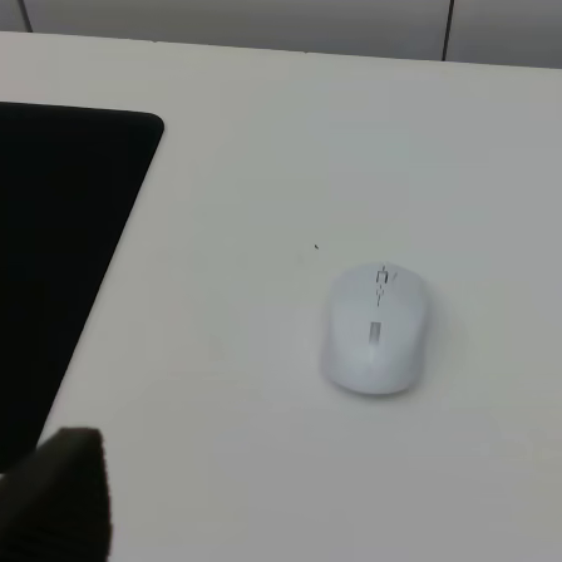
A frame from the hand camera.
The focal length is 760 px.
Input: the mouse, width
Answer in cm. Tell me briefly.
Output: It's about 5.4cm across.
